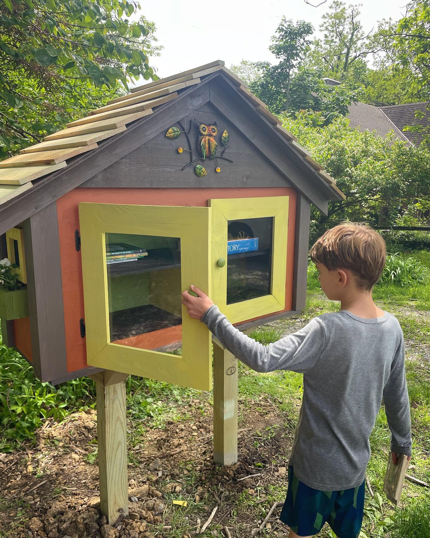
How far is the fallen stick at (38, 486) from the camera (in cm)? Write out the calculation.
Edge pixels: (26, 493), (47, 479)
Actual size ≈ 17.0 cm
Apparent size = sqrt((47 - 26)^2 + (493 - 479)^2) = 25 px
Focal length ≈ 410 px
Depth = focal length * actual size / apparent size = 410 * 17.0 / 25 = 278.8 cm
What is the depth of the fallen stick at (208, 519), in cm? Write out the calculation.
Edge pixels: (218, 506), (200, 533)
Actual size ≈ 19.9 cm
Apparent size = sqrt((218 - 200)^2 + (533 - 506)^2) = 32 px
Depth = focal length * actual size / apparent size = 410 * 19.9 / 32 = 255.0 cm
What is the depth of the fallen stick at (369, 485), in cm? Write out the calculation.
Edge pixels: (365, 475), (372, 496)
Actual size ≈ 15.1 cm
Apparent size = sqrt((372 - 365)^2 + (496 - 475)^2) = 22 px
Depth = focal length * actual size / apparent size = 410 * 15.1 / 22 = 281.4 cm
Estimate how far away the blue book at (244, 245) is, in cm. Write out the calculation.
Edge pixels: (227, 248), (258, 244)
Actual size ≈ 17.4 cm
Apparent size = sqrt((258 - 227)^2 + (248 - 244)^2) = 31 px
Depth = focal length * actual size / apparent size = 410 * 17.4 / 31 = 230.1 cm
